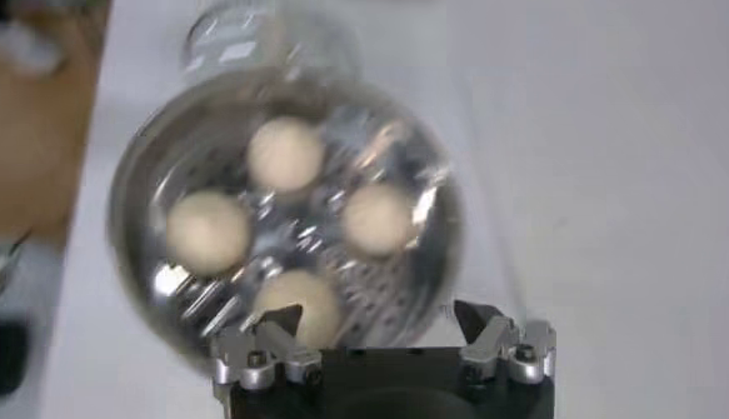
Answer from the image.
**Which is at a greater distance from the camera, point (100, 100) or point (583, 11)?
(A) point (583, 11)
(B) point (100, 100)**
(A)

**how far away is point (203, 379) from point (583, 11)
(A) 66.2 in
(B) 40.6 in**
(B)

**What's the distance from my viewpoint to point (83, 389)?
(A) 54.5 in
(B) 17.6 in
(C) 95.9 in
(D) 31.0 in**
(B)

